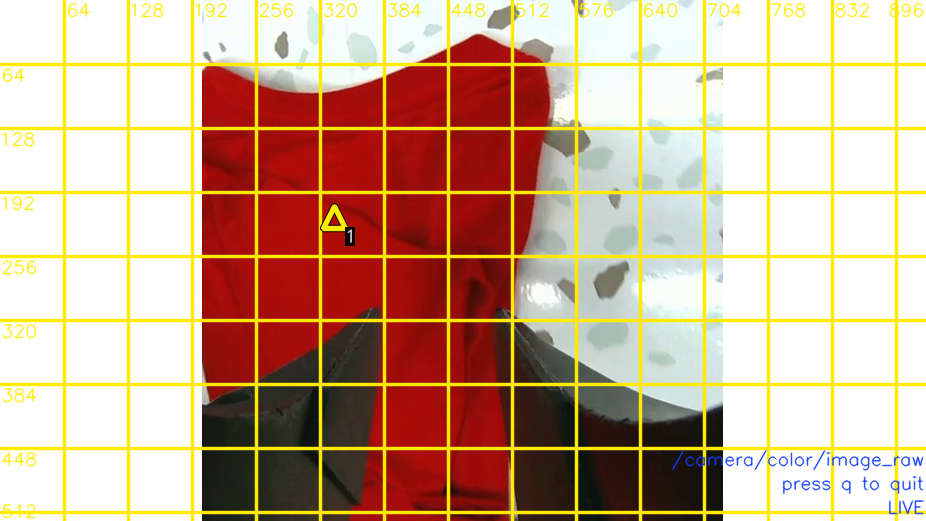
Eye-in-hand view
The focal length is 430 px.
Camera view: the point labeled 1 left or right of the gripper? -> left
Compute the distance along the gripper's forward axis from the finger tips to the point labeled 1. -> 85 mm
